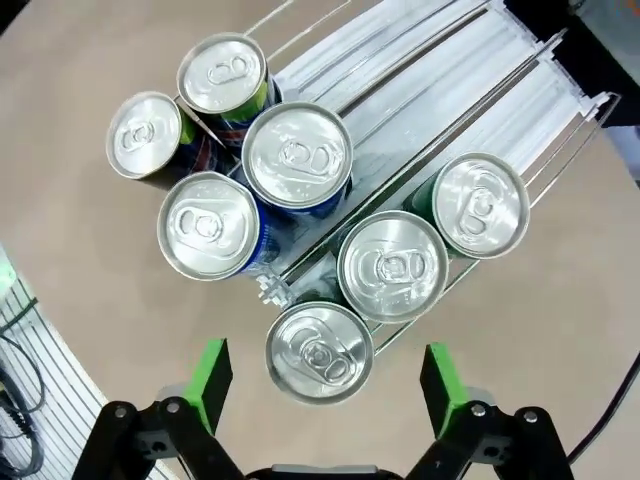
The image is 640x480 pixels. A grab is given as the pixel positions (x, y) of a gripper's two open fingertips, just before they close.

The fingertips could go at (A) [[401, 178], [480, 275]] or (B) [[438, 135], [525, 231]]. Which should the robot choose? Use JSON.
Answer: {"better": "A", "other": "off_balance"}

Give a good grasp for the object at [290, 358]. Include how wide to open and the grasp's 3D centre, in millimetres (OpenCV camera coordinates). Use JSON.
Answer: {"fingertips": [[376, 186], [397, 341]], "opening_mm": 85, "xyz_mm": [37, 9, 190]}

